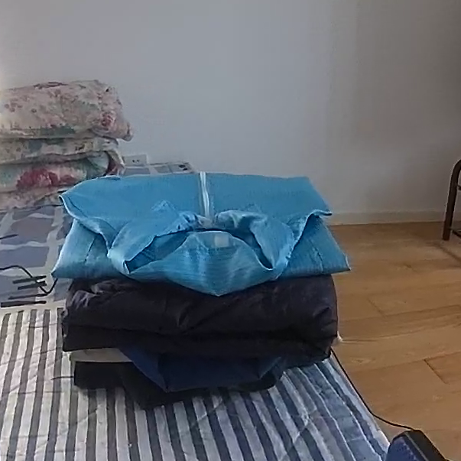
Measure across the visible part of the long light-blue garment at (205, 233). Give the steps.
Physical size ≈ 32.3 cm
Edge pixels: (71, 228), (333, 238)
Size in pixels = √((333 - 71)² + (238 - 228)²) = 262 px
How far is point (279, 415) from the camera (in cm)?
49.4
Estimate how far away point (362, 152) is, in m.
1.895
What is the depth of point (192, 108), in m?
1.719
